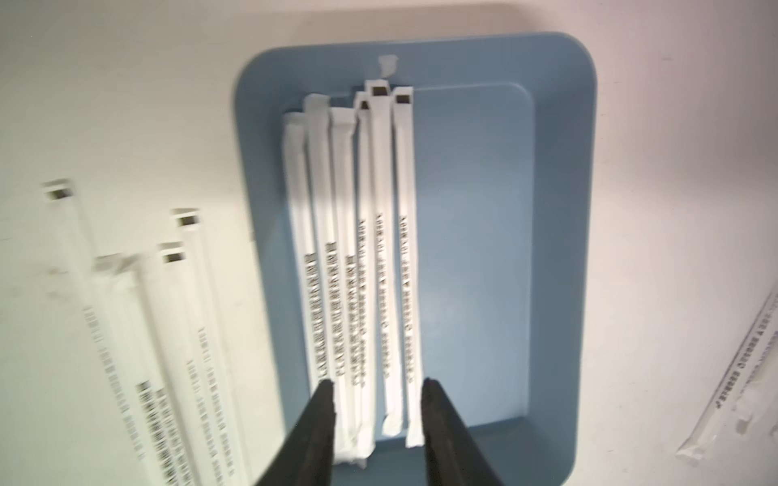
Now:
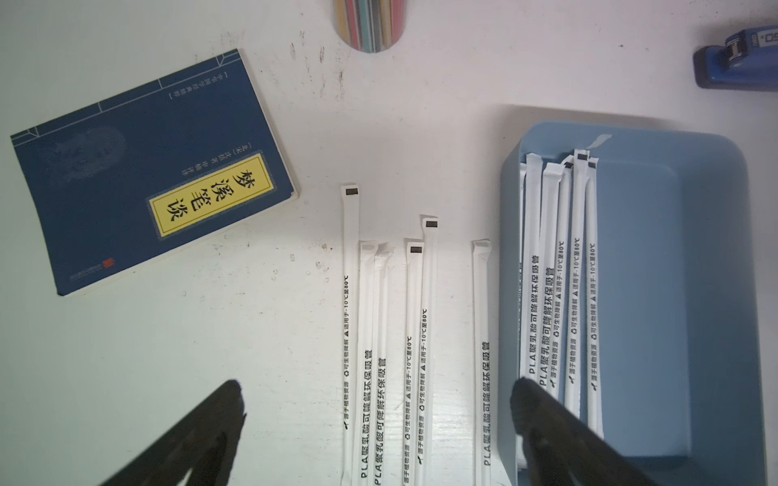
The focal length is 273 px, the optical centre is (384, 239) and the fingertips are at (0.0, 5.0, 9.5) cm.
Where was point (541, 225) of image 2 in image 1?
[334, 199]
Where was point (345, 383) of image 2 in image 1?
[125, 419]
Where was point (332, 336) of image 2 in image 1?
[94, 375]
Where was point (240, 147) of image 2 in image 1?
out of view
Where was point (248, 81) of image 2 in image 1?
out of view
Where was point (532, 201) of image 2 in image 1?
[318, 167]
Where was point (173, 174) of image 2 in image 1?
out of view
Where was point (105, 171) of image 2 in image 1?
out of view
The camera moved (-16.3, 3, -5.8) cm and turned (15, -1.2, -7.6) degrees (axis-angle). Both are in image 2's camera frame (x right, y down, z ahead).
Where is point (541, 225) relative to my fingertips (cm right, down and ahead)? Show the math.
Same point in image 1: (334, 199)
Lens distortion: small
With the camera's turn undone = (334, 199) rotated by (-15, 1.2, 7.6) degrees = (341, 265)
Disparity in x = 341 − 541 = -200 px
Pixels from centre = 341 − 384 = -43 px
Depth = (focal length × move right − pixels from centre × move ahead) / disparity = (273 × (-16.3) − (-43) × (-5.8)) / (-200) = (-4449.9 − 249.4) / (-200) = -4699.3 / (-200) = 23.5 cm
Right of the camera = (x − centre x) × depth / focal length = (541 − 384) × 23.5 / 273 = 13.5 cm
Down from the camera = (y − centre y) × depth / focal length = (225 − 239) × 23.5 / 273 = -1.2 cm
From the fingertips = (right, down, depth) − fingertips = (13.5, -1.2, 23.5) − (0.0, 5.0, 9.5) = (13.5, -6.2, 14.0) cm
Between the fingers? no
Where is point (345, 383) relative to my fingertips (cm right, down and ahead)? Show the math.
Same point in image 1: (125, 419)
Lens distortion: small
With the camera's turn undone = (125, 419) rotated by (-15, 1.2, 7.6) degrees = (48, 491)
Disparity in x = 48 − 345 = -297 px
Pixels from centre = 48 − 384 = -336 px
Depth = (focal length × move right − pixels from centre × move ahead) / disparity = (273 × (-16.3) − (-336) × (-5.8)) / (-297) = (-4449.9 − 1948.8) / (-297) = -6398.7 / (-297) = 21.5 cm
Right of the camera ≈ -3.1 cm
Down from the camera ≈ 10.6 cm
From the fingertips = (right, down, depth) − fingertips = (-3.1, 10.6, 21.5) − (0.0, 5.0, 9.5) = (-3.1, 5.6, 12.0) cm
Between the fingers? no
